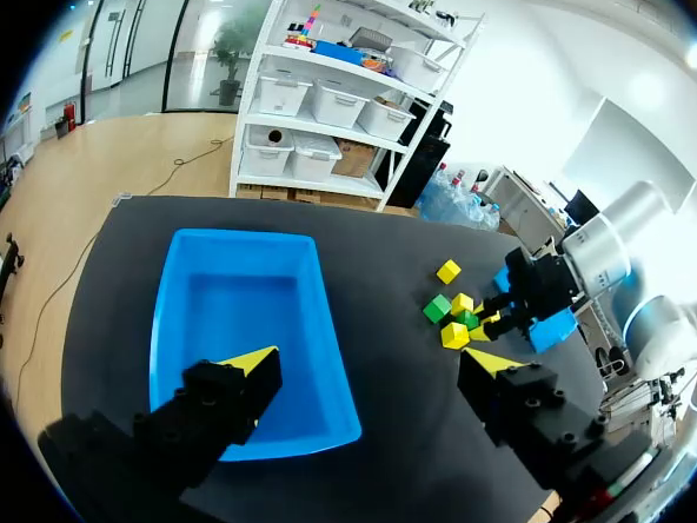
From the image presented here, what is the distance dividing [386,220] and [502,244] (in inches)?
18.04

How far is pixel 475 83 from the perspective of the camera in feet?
5.357

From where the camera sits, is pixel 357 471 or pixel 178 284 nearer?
pixel 357 471

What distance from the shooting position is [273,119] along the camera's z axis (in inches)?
45.52

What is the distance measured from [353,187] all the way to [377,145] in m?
0.365

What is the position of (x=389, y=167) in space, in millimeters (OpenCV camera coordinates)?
(313, -745, 1853)

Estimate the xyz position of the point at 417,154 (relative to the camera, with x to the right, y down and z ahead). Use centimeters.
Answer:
(50.6, -80.4, 169.0)

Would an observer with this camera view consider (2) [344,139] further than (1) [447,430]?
Yes

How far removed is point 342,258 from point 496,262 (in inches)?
17.96

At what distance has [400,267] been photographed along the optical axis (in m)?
0.428

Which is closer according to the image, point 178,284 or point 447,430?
point 178,284

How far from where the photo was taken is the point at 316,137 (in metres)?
1.543

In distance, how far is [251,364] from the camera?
88mm

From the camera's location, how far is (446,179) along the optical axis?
191.2 centimetres

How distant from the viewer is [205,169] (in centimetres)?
152.1

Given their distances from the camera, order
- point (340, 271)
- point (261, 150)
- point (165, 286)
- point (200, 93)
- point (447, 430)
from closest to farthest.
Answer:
1. point (165, 286)
2. point (447, 430)
3. point (340, 271)
4. point (261, 150)
5. point (200, 93)

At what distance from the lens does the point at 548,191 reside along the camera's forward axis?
246.0 centimetres

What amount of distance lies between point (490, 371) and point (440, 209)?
199.2 cm

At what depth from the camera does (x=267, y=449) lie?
134mm

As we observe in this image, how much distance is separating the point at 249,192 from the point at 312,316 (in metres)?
1.462

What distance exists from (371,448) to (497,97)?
9.166 ft

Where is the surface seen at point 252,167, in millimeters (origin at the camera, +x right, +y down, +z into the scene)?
(-606, -577, 1386)

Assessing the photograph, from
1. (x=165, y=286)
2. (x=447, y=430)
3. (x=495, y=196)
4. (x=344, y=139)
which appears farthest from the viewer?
(x=495, y=196)
